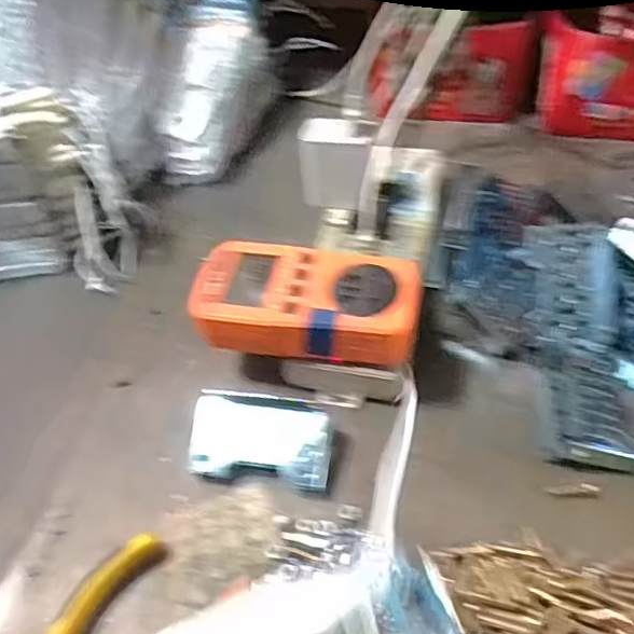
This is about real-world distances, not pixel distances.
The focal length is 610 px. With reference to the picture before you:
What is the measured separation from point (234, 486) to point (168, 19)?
0.413 metres

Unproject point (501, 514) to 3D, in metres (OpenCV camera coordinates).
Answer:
(0.101, 0.108, 0.329)

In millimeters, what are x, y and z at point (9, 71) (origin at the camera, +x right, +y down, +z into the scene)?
(-221, -175, 438)

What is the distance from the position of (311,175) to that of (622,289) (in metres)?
0.220

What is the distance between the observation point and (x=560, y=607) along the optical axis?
0.934 feet

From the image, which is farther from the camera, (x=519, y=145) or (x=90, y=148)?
(x=519, y=145)

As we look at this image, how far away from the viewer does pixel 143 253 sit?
1.562 feet

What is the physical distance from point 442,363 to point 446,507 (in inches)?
3.86

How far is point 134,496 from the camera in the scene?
348 millimetres

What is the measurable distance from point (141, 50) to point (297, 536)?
0.415 meters

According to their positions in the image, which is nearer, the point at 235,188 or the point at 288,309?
the point at 288,309

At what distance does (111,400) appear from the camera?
393 millimetres

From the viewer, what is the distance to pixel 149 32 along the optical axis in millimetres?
519

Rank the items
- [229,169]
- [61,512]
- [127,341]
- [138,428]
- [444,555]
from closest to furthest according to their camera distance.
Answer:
[444,555] → [61,512] → [138,428] → [127,341] → [229,169]

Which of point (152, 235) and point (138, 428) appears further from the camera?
point (152, 235)

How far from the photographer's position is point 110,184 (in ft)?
1.445

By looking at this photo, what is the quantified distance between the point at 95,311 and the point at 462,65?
360 millimetres

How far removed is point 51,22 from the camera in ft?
1.411

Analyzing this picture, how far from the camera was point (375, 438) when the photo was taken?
1.188 ft

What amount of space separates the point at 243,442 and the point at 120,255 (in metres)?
0.204

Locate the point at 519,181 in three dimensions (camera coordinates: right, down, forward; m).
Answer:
(0.158, -0.105, 0.486)

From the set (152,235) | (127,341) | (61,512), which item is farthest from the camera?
(152,235)

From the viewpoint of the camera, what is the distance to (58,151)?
42.9cm
